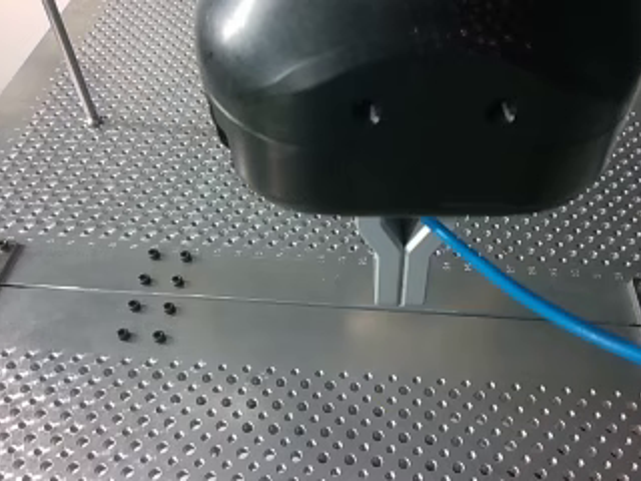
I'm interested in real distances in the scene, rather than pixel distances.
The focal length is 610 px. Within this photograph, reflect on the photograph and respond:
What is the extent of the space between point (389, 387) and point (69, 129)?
1.575 feet

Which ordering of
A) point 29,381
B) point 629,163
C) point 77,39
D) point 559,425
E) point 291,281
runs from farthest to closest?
1. point 77,39
2. point 629,163
3. point 291,281
4. point 29,381
5. point 559,425

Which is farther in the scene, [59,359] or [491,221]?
[491,221]

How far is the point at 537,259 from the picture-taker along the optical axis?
572 mm

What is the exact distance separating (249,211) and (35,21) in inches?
54.01

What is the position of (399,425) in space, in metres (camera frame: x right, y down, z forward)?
(0.061, 0.143, 0.463)

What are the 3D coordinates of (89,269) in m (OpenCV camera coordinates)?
(-0.213, 0.027, 0.576)

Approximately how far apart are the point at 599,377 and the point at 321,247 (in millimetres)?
271

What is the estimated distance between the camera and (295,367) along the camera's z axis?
500 millimetres

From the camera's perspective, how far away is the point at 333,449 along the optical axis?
1.484 ft

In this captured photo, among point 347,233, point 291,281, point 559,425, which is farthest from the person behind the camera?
point 347,233

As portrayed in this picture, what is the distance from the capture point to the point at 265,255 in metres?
0.583

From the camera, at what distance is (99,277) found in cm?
57.0

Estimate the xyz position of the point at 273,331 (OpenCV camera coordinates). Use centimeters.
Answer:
(-4.0, 7.9, 52.5)

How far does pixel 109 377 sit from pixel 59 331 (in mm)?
69

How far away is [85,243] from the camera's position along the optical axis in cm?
59.8

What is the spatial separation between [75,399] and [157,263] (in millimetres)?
144

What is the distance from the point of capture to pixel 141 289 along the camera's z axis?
559mm

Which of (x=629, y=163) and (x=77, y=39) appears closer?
(x=629, y=163)

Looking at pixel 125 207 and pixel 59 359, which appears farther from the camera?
pixel 125 207

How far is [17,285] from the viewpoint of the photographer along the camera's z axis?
0.566 meters

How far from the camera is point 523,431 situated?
1.501ft

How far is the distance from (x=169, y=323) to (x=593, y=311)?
0.375 m
